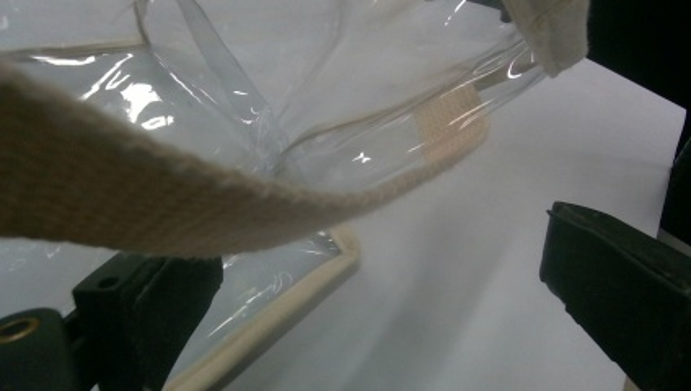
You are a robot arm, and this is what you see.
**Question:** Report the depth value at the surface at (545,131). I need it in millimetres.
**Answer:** 337

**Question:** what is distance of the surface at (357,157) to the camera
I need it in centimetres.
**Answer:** 24.4

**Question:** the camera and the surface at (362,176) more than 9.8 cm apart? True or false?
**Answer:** True.

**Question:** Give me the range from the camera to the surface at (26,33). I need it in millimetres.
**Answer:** 247

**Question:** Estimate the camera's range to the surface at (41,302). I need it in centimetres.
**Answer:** 13.6

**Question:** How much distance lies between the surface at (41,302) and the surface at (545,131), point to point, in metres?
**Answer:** 0.384

